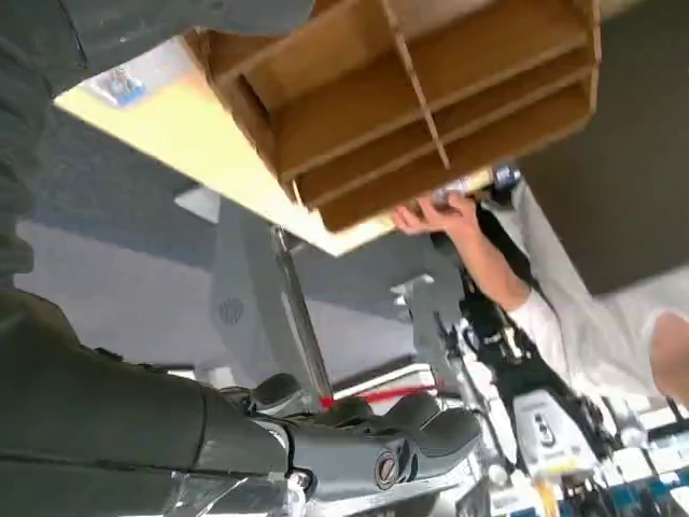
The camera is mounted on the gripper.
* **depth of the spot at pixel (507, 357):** 84.4 inches.
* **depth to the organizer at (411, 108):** 11.2 inches.
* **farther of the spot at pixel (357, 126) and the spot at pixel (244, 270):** The spot at pixel (244, 270).
